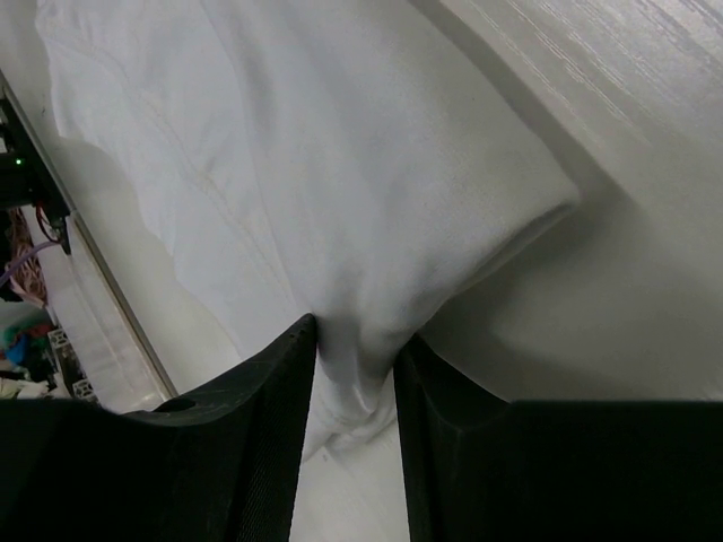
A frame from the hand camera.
measured depth of point (174, 224):
238 millimetres
measured depth of point (172, 18):
183 millimetres
measured depth of point (220, 492):
61 millimetres
measured depth of point (625, 128):
85 millimetres
measured depth of point (298, 220):
141 millimetres
measured depth of point (357, 490):
210 millimetres
distance from camera to point (119, 90):
231 millimetres
